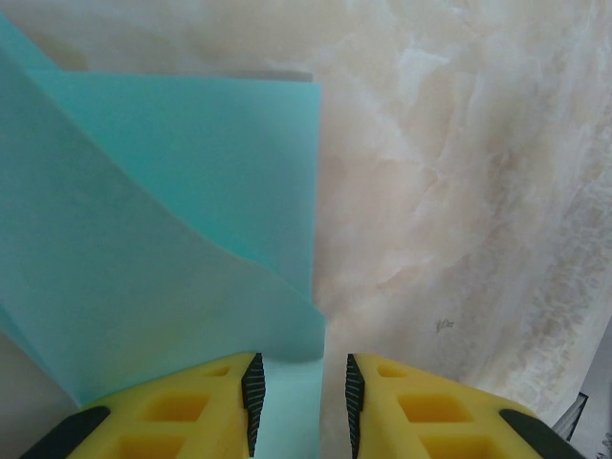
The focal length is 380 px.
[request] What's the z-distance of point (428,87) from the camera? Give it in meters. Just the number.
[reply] 0.104
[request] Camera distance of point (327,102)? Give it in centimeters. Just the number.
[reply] 8.3
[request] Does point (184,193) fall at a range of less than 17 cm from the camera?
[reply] yep
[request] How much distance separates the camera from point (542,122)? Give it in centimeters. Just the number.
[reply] 15.8
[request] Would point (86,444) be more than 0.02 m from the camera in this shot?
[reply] yep
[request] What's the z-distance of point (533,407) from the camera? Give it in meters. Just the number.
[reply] 0.330
